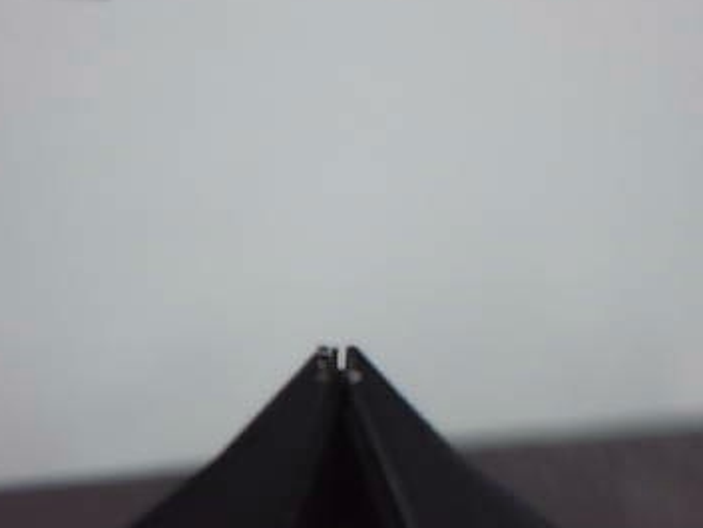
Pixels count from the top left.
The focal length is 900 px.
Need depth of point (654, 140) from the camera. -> 1.019 metres
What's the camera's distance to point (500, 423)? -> 1.063 metres
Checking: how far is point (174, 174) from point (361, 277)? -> 0.225 metres
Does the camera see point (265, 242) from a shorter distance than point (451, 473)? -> no
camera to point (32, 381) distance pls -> 0.836 metres
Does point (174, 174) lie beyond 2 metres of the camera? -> no
